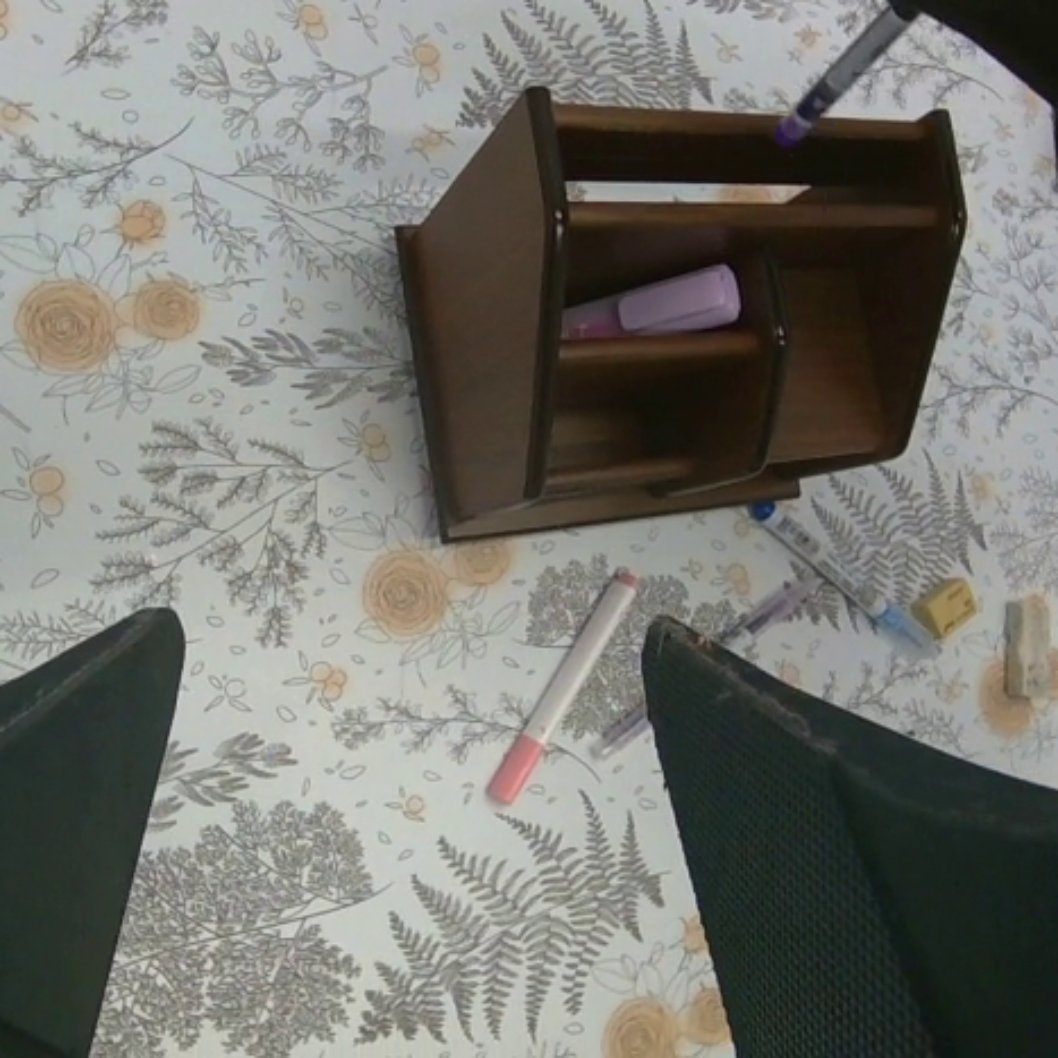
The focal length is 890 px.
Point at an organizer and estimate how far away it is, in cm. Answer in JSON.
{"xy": [549, 431], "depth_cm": 31.4}
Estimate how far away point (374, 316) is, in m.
0.41
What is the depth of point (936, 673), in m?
0.49
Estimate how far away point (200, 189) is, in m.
0.39
